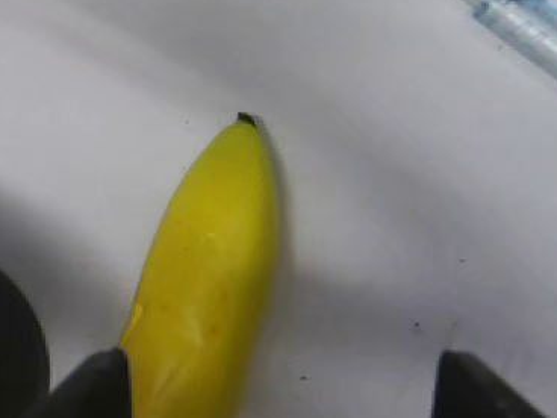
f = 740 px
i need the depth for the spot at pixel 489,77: Looks like 8.4 inches.
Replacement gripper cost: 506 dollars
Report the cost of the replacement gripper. The replacement gripper costs 506 dollars.
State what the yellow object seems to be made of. It seems to be made of smooth, slightly shiny plastic.
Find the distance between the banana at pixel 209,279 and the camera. Close to 7.3 inches.
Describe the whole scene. A yellow banana-shaped object with a dark tip lies on a pale surface marked with a few dark specks. Dark gripper fingers show at the bottom edge, a dark rounded shape is at the left edge, and something clear and bluish is in the top right corner.
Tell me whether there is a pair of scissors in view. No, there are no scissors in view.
